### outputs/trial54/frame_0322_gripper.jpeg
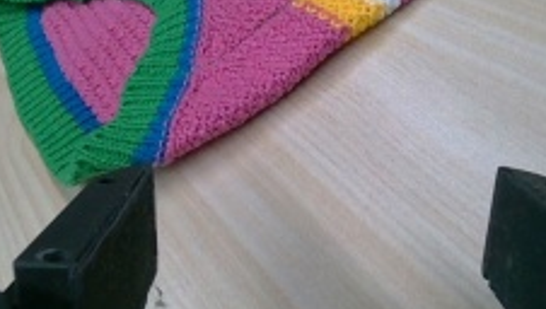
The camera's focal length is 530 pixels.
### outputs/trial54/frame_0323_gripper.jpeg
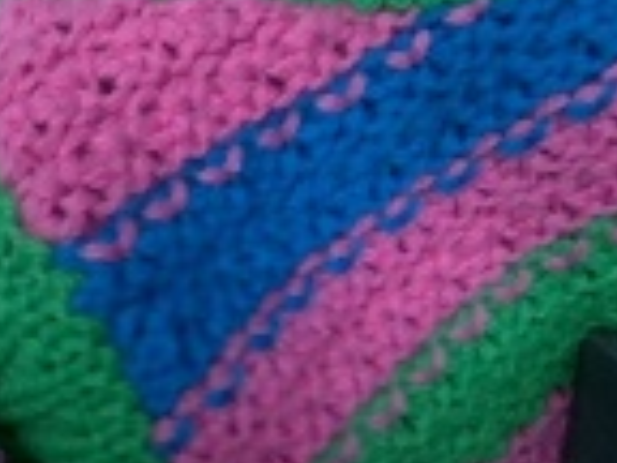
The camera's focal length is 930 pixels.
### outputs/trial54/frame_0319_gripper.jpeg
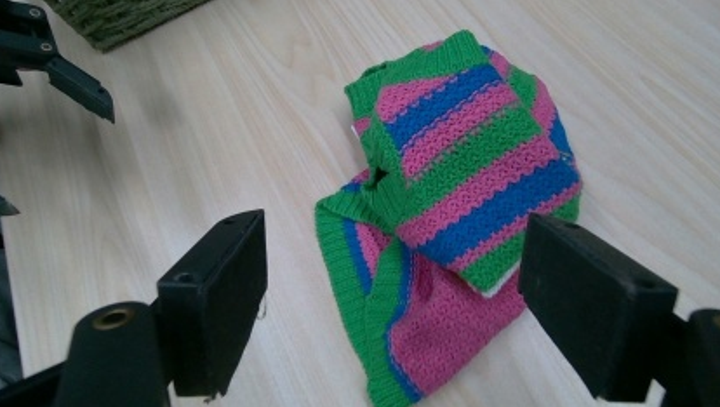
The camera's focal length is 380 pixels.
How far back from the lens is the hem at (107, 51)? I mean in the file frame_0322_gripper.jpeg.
around 205 millimeters
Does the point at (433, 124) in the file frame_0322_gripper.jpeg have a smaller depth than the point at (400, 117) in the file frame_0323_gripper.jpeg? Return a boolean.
false
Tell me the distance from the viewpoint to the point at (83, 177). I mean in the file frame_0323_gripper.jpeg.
around 75 millimeters
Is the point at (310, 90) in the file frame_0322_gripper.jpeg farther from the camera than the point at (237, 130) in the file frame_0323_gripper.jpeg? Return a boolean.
true
